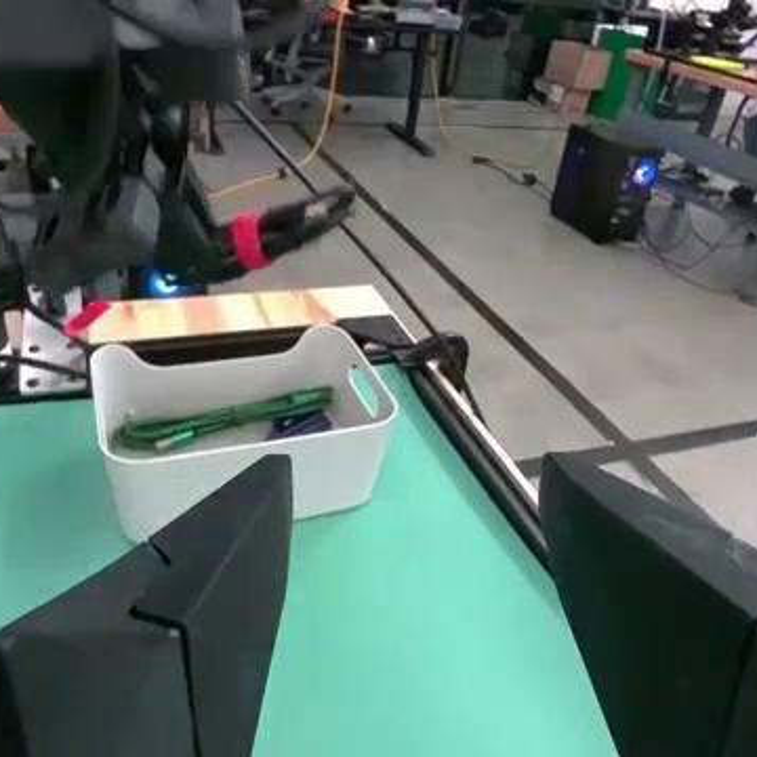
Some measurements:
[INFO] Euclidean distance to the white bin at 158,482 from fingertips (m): 0.332
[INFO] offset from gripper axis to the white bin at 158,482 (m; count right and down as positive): -0.137, 0.149
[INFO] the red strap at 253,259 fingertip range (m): 0.287
